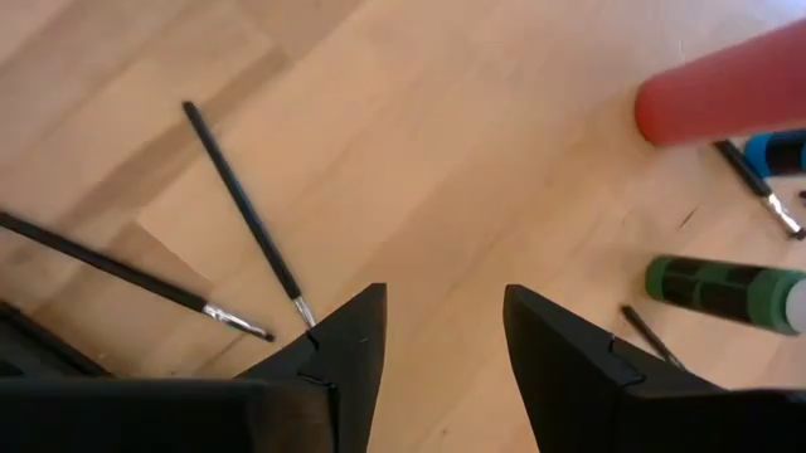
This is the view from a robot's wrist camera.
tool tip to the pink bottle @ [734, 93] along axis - 12 cm
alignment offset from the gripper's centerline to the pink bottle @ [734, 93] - 15 cm to the right and 5 cm up
